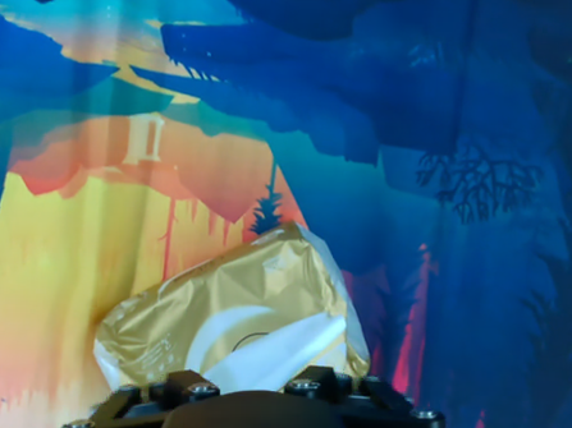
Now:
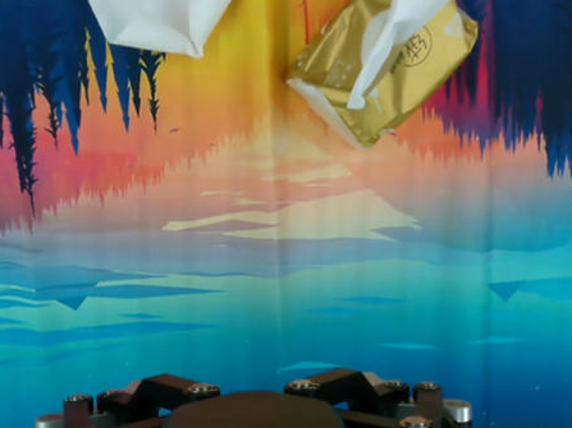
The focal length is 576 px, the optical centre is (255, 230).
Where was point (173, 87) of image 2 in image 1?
out of view
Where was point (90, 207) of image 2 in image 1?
out of view
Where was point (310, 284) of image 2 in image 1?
out of view
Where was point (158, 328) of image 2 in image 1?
out of view
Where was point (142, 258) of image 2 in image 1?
out of view
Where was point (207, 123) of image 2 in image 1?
[1, 370]
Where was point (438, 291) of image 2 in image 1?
out of view
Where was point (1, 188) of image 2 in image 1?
out of view
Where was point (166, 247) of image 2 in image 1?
out of view
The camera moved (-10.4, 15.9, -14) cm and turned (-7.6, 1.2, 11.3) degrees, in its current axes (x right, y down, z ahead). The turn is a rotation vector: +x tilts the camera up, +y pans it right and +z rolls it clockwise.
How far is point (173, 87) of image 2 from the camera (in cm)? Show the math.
In image 1: out of view, so can't triangulate
Depth ~ 48.7 cm
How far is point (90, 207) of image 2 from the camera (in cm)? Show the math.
In image 1: out of view, so can't triangulate
Depth ~ 50.3 cm
